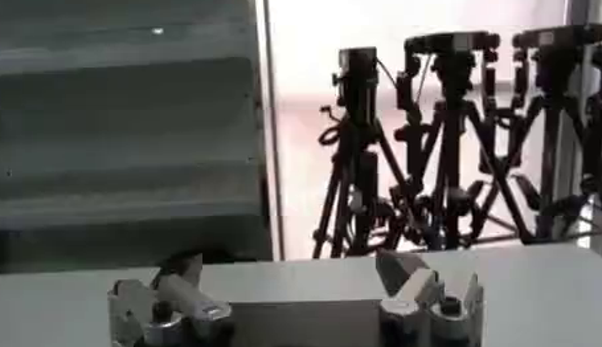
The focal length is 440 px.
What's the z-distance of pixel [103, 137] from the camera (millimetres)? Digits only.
1356
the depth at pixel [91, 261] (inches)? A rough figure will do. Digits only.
56
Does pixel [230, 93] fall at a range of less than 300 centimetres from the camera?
yes
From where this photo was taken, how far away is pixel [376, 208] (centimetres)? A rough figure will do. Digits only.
111
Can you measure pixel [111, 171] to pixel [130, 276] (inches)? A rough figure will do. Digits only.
36
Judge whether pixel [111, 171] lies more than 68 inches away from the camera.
no
